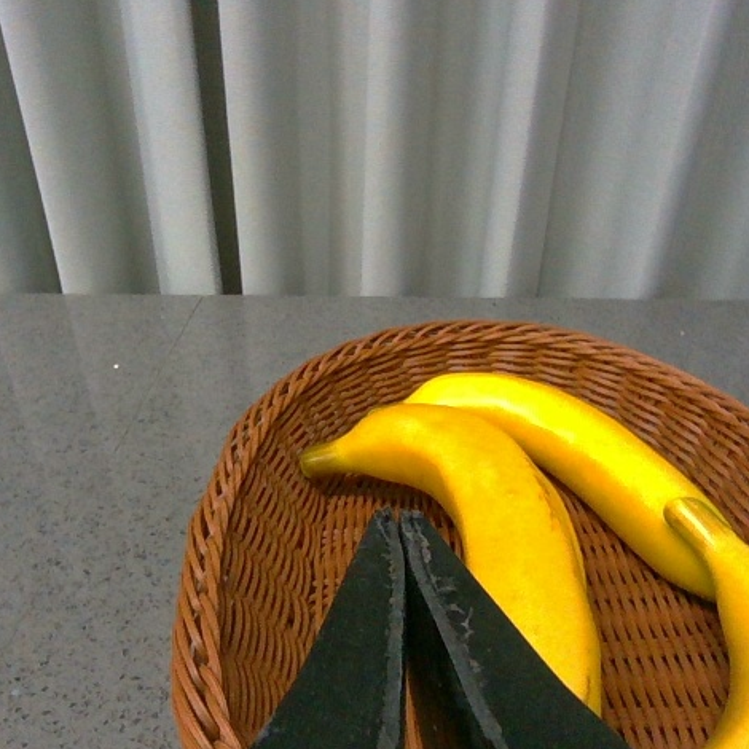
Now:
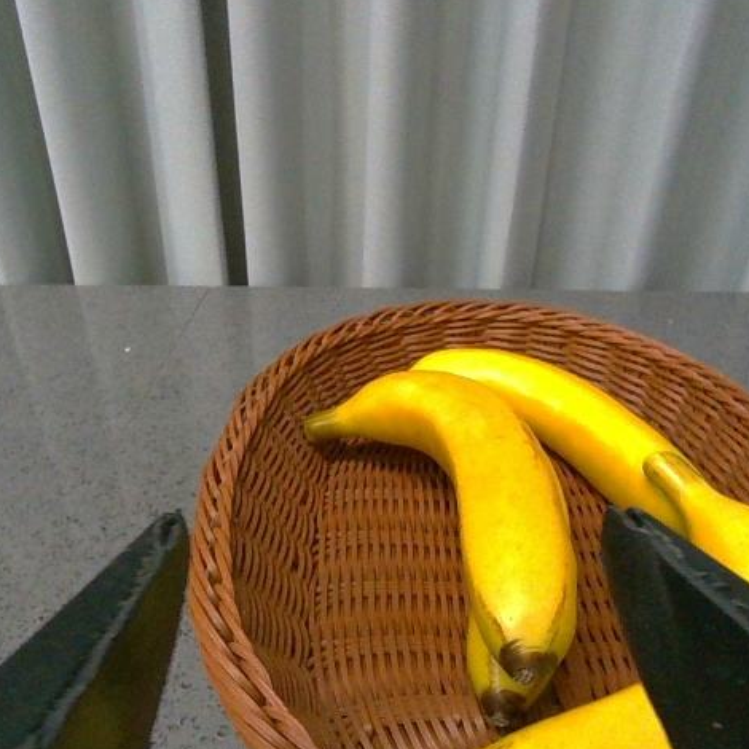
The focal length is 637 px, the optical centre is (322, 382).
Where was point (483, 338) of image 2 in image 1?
[489, 360]
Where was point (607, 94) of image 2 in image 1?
[617, 95]
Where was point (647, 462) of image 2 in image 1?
[669, 508]
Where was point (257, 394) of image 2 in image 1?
[249, 429]
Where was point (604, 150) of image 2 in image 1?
[613, 153]
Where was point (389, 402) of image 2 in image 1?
[391, 440]
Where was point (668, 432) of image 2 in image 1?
[686, 466]
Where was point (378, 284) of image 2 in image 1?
[377, 292]
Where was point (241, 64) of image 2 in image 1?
[233, 64]
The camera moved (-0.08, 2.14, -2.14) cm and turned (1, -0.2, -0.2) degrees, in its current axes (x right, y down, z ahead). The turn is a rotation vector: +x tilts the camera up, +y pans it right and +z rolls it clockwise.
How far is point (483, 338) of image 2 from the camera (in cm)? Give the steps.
Match in image 1: (489, 360)
Lens distortion: small
Without the rotation = (489, 360) rotated by (-1, 0.2, 0.2) degrees = (491, 372)
Parallax in y = 372 - 338 = 34 px
Pixels from centre = 372 - 382 = -10 px
Depth = (focal length · move down - pixels from centre · move ahead) / parallax = (637 · 2.14 - (-10) · (-2.14)) / 34 = (1363.18 - 21.4) / 34 = 1341.78 / 34 = 39.5 cm
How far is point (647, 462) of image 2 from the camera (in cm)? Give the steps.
Match in image 1: (669, 508)
Lens distortion: small
Without the rotation = (669, 508) rotated by (-1, 0.2, 0.2) degrees = (673, 521)
Parallax in y = 521 - 462 = 59 px
Pixels from centre = 521 - 382 = 139 px
Depth = (focal length · move down - pixels from centre · move ahead) / parallax = (637 · 2.14 - 139 · (-2.14)) / 59 = (1363.18 - (-297.46)) / 59 = 1660.64 / 59 = 28.1 cm
